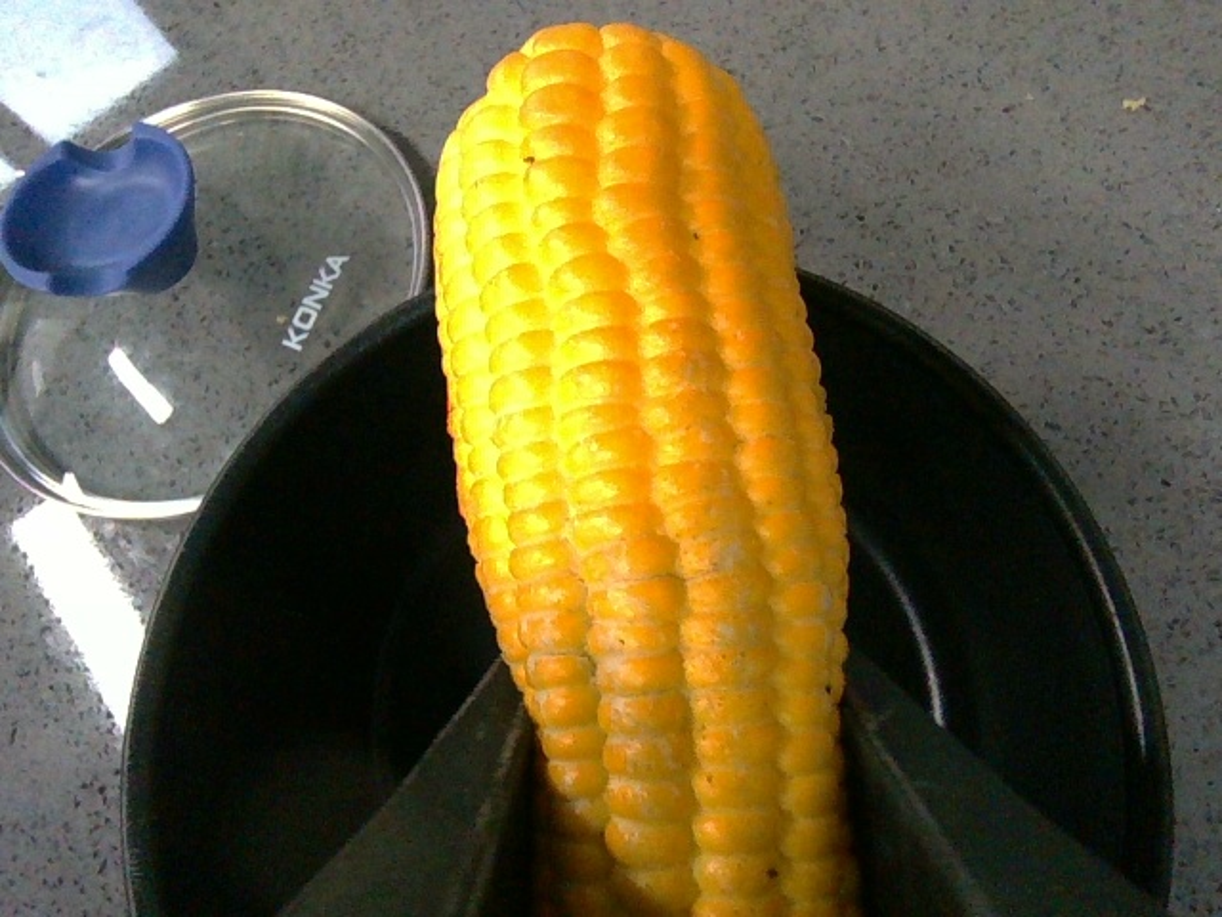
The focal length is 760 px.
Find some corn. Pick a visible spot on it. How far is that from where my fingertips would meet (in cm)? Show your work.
Where the fingertips would meet: at (671, 638), depth ~ 10.0 cm
Corn: at (642, 428), depth ~ 7.7 cm
Ahead = object depth - fingertip depth = 7.7 - 10.0 = -2.3 cm
Right of the fingertips ~ -0.5 cm
Down from the fingertips ~ -2.6 cm
Distance = sqrt(ahead**2 + right**2 + down**2) = sqrt((-2.3)**2 + (-0.5)**2 + (-2.6)**2) = 3.5 cm
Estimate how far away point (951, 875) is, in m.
0.062
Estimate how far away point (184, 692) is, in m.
0.135
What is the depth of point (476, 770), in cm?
6.9
